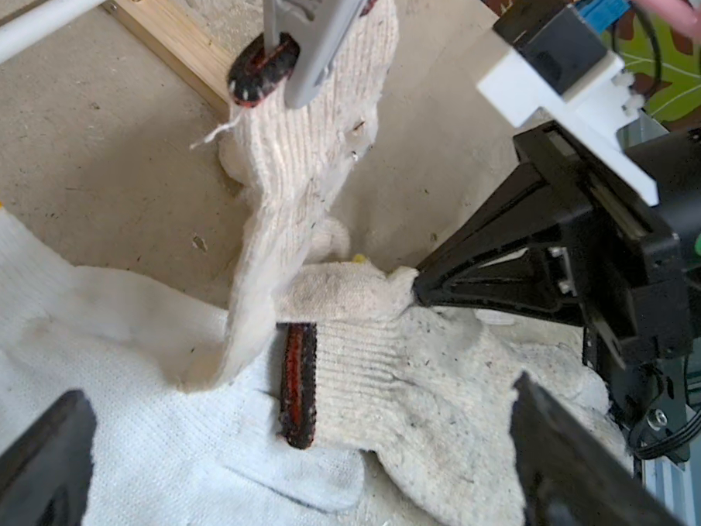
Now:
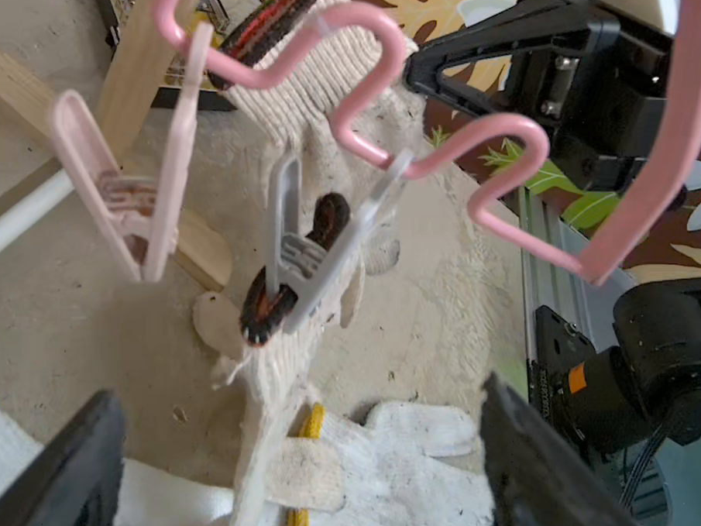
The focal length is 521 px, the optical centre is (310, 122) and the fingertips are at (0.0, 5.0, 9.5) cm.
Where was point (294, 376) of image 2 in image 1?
[306, 179]
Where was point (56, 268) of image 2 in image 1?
[74, 88]
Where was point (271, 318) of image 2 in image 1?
[265, 72]
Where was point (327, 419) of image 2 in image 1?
[356, 257]
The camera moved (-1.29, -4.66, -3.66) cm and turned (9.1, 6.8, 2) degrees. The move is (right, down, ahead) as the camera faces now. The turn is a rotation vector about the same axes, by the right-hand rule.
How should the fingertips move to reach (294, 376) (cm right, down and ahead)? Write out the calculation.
Same point in image 1: (306, 179)
Lens distortion: small, but non-square pixels can throw off triangulation
Depth by eye: about 19.3 cm
Right of the camera: about -0.6 cm
Down from the camera: about 8.8 cm
Offset = (right, down, depth) - fingertips = (-0.6, 8.8, 19.3) - (0.0, 5.0, 9.5) = (-0.6, 3.8, 9.8) cm
Between the fingers? no
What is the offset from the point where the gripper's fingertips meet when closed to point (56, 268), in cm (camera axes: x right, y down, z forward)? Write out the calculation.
Same point in image 1: (74, 88)
Lens distortion: small, but non-square pixels can throw off triangulation
Depth by eye: about 29.1 cm
Right of the camera: about -14.2 cm
Down from the camera: about 7.7 cm
Offset = (right, down, depth) - fingertips = (-14.2, 7.7, 29.1) - (0.0, 5.0, 9.5) = (-14.2, 2.7, 19.6) cm
Between the fingers? no
